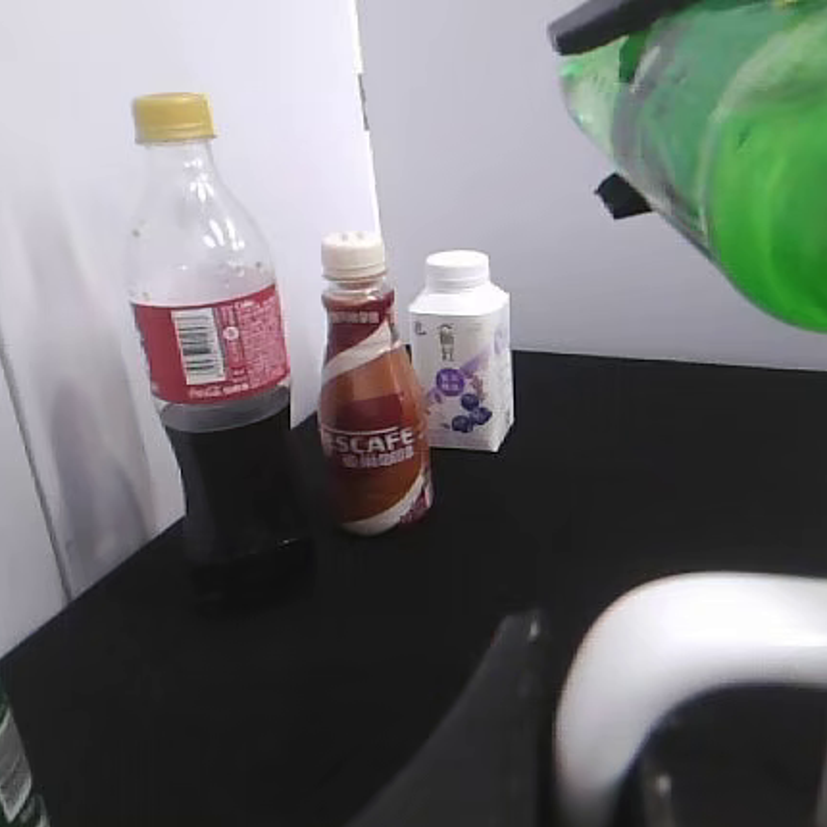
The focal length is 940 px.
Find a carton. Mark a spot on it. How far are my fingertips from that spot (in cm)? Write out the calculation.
Where the fingertips would meet: pixel (570, 678), depth ≈ 12.0 cm
Carton: pixel (460, 350), depth ≈ 62.6 cm
Ahead = object depth − fingertip depth = 62.6 − 12.0 = 50.6 cm
Right of the fingertips ≈ -6.3 cm
Down from the fingertips ≈ -8.4 cm
Straight-line distance = √(ahead² + right² + down²) = √(50.6² + (-6.3)² + (-8.4)²) = 51.7 cm
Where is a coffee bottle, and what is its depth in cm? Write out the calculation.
Location: (374, 395)
Edge pixels: (353, 235), (384, 532)
Size in pixels = √((384 − 353)² + (532 − 235)²) = 299 px
Real size ≈ 16.6 cm
Distance from the camera = focal length × real size / size in pixels = 940 × 16.6 / 299 = 52.2 cm
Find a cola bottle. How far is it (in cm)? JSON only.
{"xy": [212, 354], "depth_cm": 42.5}
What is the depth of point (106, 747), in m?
0.387
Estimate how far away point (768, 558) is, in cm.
50.2
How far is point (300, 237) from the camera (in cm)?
69.3
